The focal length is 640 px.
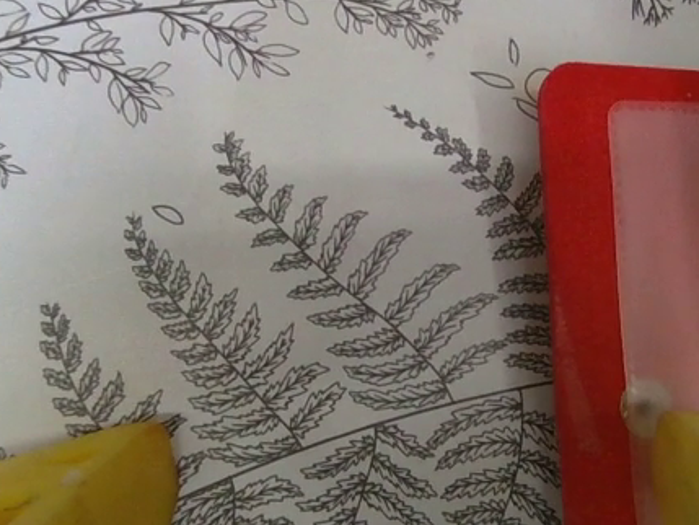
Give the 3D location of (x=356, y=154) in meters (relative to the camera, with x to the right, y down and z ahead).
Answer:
(0.001, -0.018, 0.106)

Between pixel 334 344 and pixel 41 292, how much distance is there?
1.80 inches

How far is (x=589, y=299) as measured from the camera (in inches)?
3.91

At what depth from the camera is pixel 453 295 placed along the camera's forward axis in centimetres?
10.5

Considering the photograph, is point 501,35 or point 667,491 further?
point 501,35

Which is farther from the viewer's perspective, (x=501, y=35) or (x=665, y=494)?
(x=501, y=35)

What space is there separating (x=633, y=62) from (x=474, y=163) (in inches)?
1.45

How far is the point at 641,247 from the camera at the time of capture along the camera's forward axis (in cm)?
10.2

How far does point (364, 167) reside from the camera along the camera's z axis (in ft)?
0.349

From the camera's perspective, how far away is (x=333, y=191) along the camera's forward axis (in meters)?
0.106

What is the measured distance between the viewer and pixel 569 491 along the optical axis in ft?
0.319

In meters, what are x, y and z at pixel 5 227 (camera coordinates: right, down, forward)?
(-0.053, -0.006, 0.102)

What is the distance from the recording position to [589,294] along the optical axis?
0.099 m

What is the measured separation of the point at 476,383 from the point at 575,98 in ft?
0.162

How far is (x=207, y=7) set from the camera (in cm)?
10.7

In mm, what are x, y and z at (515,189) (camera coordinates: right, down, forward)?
(29, -13, 108)

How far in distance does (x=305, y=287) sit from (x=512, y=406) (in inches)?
1.54

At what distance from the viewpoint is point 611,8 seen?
0.112m

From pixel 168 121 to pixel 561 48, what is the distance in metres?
0.070

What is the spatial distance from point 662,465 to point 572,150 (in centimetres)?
4.9
